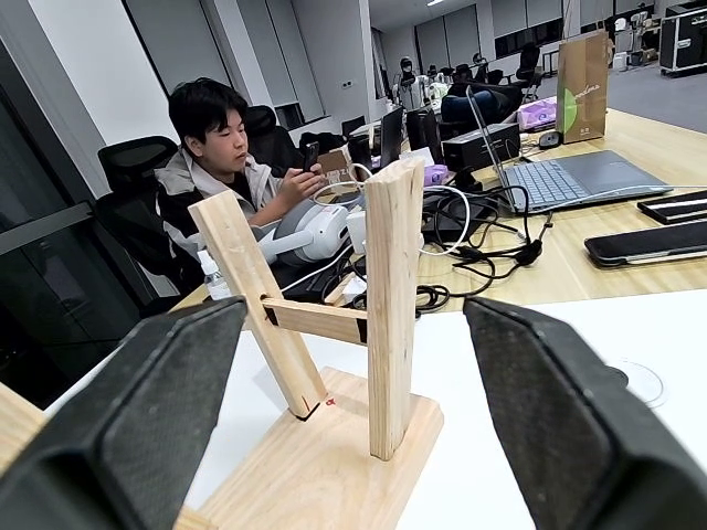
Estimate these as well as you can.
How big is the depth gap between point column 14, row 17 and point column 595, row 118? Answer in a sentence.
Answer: The depth gap between point column 595, row 118 and the farther point column 14, row 17 is 19.7 cm.
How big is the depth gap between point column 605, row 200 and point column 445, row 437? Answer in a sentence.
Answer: The depth gap between point column 445, row 437 and the farther point column 605, row 200 is 32.4 cm.
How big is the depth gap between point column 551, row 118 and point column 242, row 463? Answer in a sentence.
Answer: The depth gap between point column 242, row 463 and the farther point column 551, row 118 is 97.4 cm.
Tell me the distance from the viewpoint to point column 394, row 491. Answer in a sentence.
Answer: Looking through the camera, point column 394, row 491 is about 24.5 cm away.
